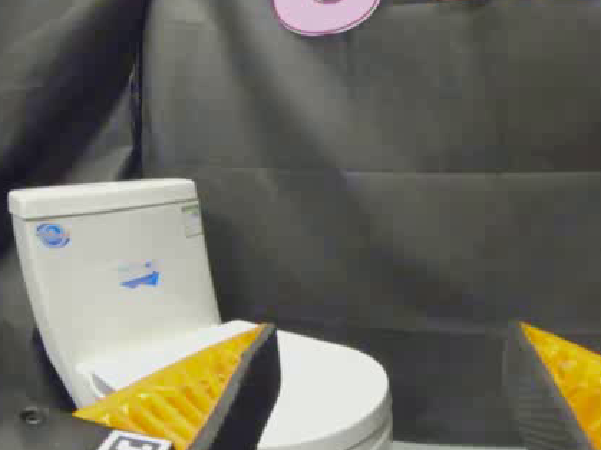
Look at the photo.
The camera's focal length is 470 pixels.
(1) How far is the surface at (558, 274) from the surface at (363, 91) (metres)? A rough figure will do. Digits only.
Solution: 0.54
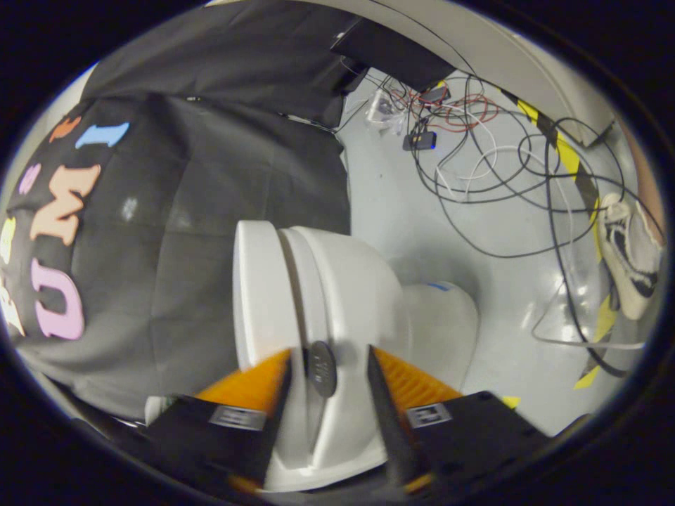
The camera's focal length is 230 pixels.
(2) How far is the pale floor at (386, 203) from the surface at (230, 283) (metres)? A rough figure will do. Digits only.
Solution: 0.51
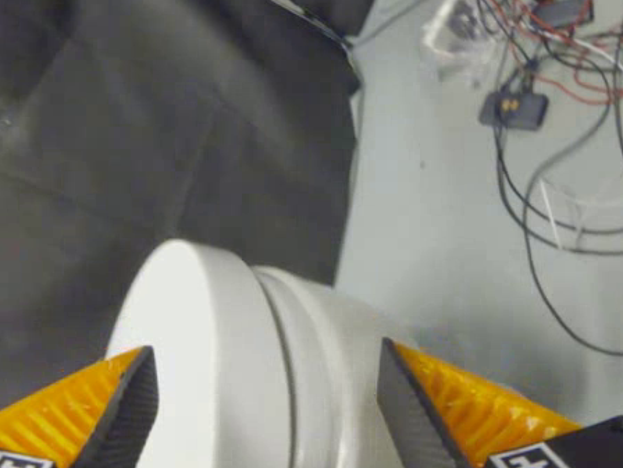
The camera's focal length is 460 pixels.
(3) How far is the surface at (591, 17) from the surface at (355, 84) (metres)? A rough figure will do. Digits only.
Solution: 0.59
